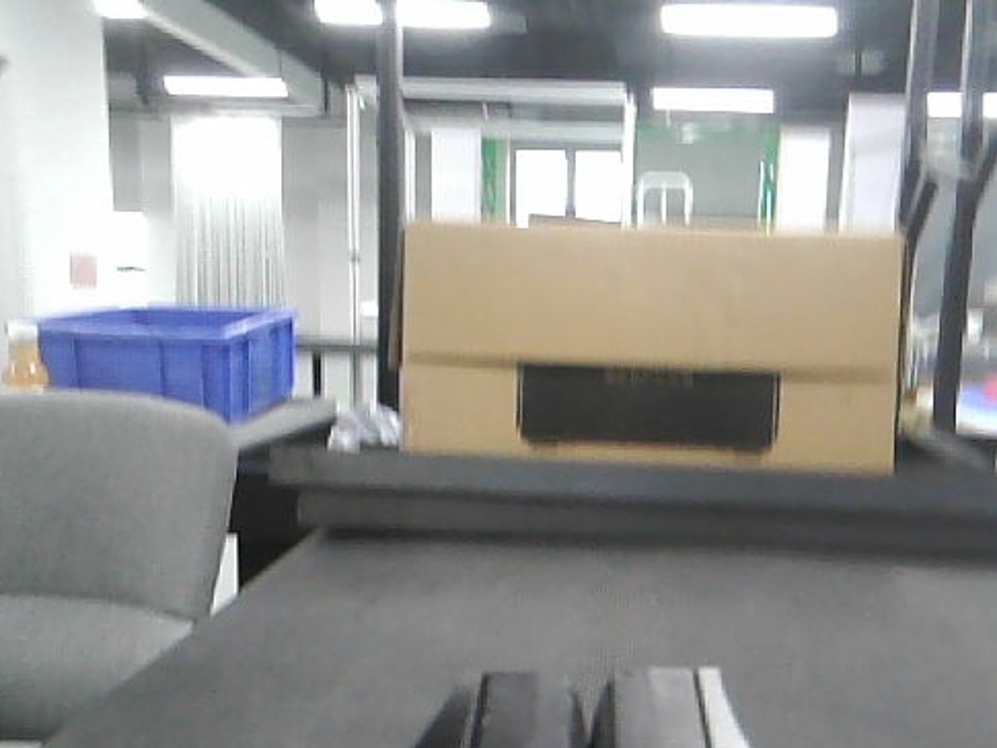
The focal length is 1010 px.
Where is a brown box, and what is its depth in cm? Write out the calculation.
Pixel: (646, 309)
Edges: (403, 336), (896, 354)
Size in pixels = √((896 - 403)² + (354 - 336)²) = 493 px
Actual size ≈ 45.9 cm
Depth = focal length · actual size / size in pixels = 1010 · 45.9 / 493 = 94.0 cm
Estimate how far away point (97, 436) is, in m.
1.203
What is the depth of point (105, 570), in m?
1.203
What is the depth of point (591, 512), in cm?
94.0
